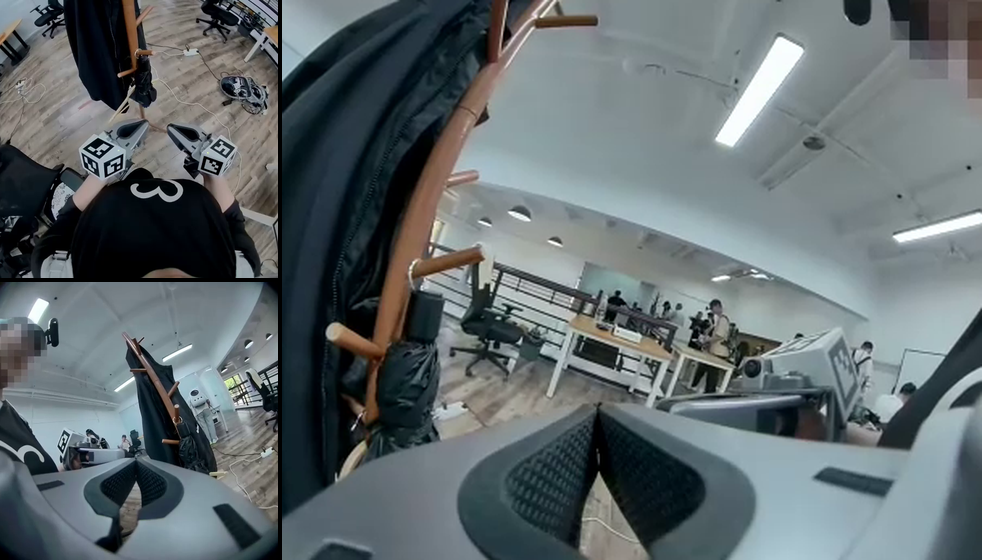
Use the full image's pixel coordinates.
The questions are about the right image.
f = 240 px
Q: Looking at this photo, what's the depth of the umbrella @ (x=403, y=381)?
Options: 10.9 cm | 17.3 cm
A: 17.3 cm
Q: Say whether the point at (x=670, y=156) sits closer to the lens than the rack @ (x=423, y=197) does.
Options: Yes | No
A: No
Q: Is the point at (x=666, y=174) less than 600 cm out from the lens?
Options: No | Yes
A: Yes
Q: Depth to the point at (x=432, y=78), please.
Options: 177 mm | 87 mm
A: 177 mm
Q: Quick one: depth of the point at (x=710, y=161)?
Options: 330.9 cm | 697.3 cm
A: 330.9 cm
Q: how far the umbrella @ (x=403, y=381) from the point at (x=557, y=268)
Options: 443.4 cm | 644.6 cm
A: 443.4 cm
